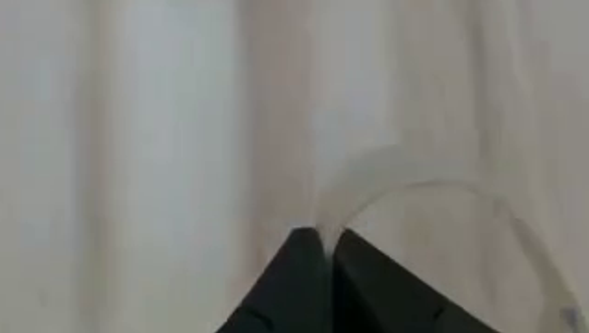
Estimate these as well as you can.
Please report the distance between the lens and the point at (156,4). Report lengths in cm.
I'd estimate 17.8 cm.
Can you tell how far the point at (538,285) is from the camera? Report lengths in cm.
That's 17.8 cm.
Which is the more faraway one, the point at (283,295) or the point at (364,211)?
The point at (364,211), it's more distant.
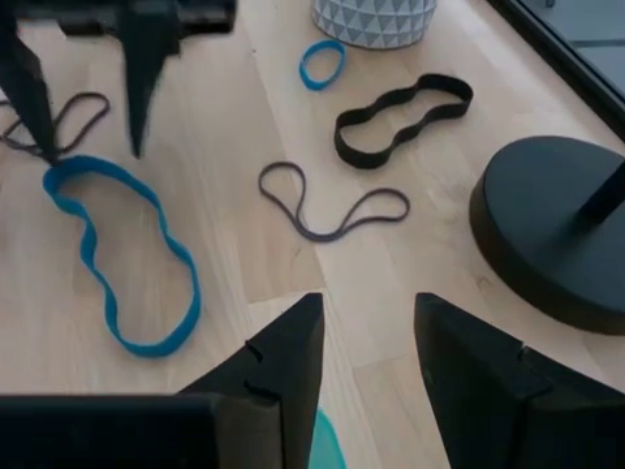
Please report the distance between the lens and the point at (535,244). Report lengths in cm.
I'd estimate 25.2 cm.
Can you tell how far the point at (242,355) is from the camera? Report lengths in cm.
That's 7.2 cm.
Which is the more faraway one, the point at (421,56) or the point at (304,102)?
The point at (421,56), it's more distant.
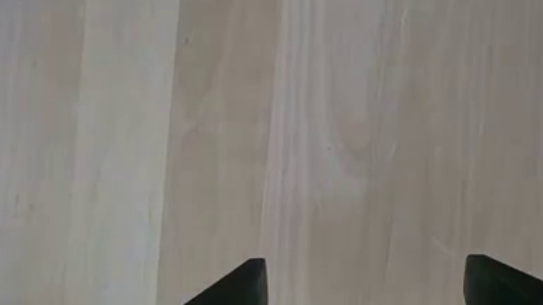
Please report the distance between the lens and the point at (255,7). Report lengths in cm.
I'd estimate 21.5 cm.
Can you tell how far the point at (188,91) is from the camera? Report lengths in cm.
That's 22.0 cm.
Which is the more faraway one, the point at (84,44) or the point at (422,298)?
The point at (84,44), it's more distant.
